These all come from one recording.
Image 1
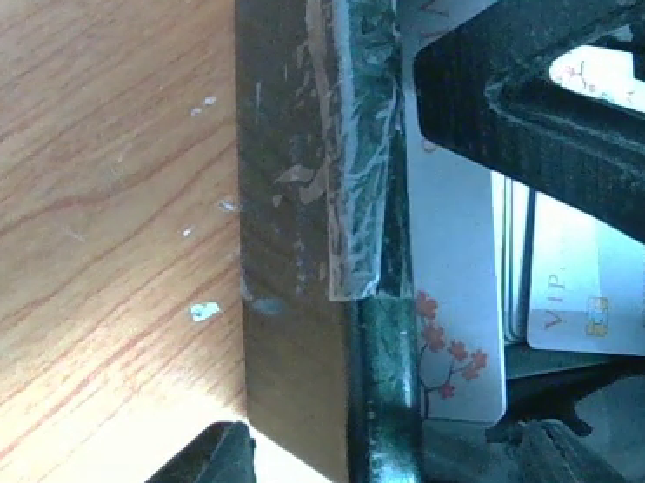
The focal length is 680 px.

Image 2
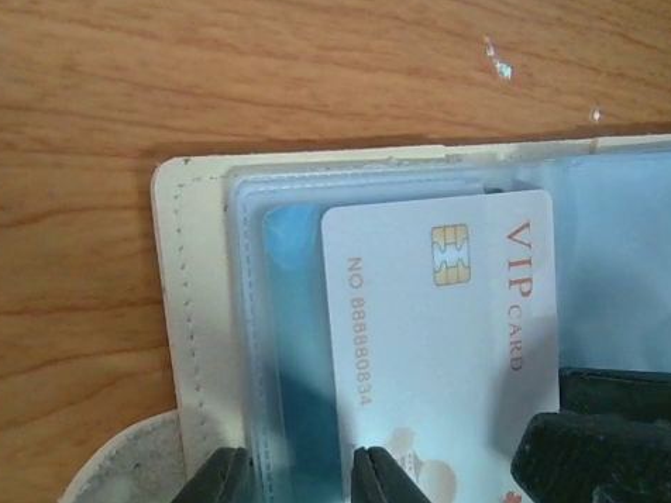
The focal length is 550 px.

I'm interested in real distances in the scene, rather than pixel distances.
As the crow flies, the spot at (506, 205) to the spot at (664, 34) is 7.9 cm.
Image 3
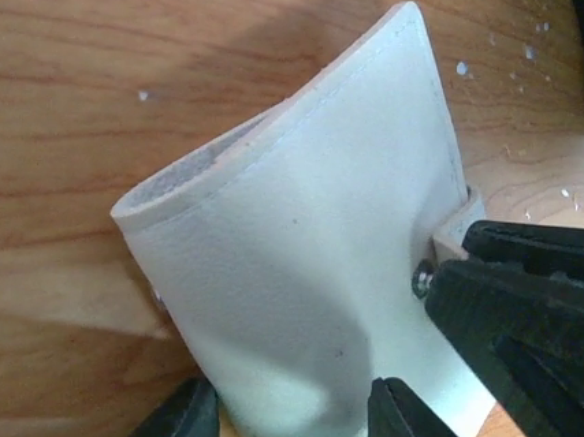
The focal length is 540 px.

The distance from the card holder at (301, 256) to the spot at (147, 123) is 3.2 cm.
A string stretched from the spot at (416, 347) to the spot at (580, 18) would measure 14.9 cm.
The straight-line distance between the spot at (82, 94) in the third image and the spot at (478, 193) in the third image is 8.7 cm.
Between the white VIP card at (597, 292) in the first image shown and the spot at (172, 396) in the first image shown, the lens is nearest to the spot at (172, 396) in the first image shown.
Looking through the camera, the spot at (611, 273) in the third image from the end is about 19.6 cm away.
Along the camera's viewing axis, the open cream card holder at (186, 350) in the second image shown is 9.0 cm out.
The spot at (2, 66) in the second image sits 7.9 cm from the camera.
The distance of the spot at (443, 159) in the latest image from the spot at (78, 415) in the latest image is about 8.4 cm.
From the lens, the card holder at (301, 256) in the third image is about 8.3 cm away.
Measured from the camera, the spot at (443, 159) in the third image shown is 11.4 cm away.
